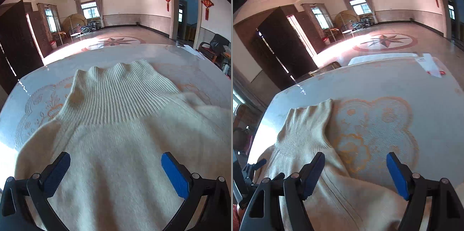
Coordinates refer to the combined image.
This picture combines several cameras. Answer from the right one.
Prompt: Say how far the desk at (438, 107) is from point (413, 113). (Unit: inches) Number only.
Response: 3.0

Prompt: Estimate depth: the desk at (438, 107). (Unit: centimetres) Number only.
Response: 20.8

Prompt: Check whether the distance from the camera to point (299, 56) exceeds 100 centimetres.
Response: Yep.

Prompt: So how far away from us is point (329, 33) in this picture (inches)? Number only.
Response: 160.0

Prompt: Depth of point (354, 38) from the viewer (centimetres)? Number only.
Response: 370.2

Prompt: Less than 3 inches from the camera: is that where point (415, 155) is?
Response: Nope.

